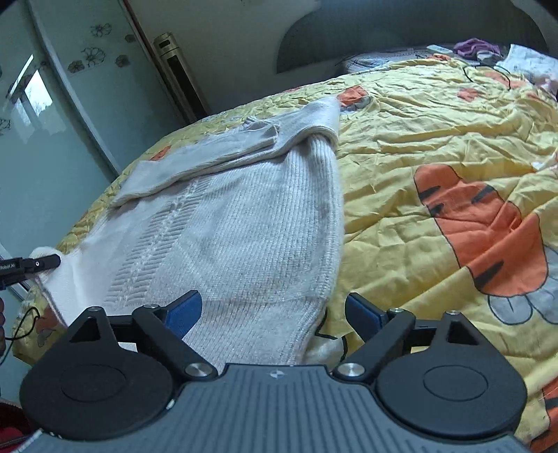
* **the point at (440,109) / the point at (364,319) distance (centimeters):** 40.0
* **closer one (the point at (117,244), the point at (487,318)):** point at (487,318)
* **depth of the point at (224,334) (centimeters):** 18.2
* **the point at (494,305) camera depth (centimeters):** 12.0
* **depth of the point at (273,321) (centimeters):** 17.6
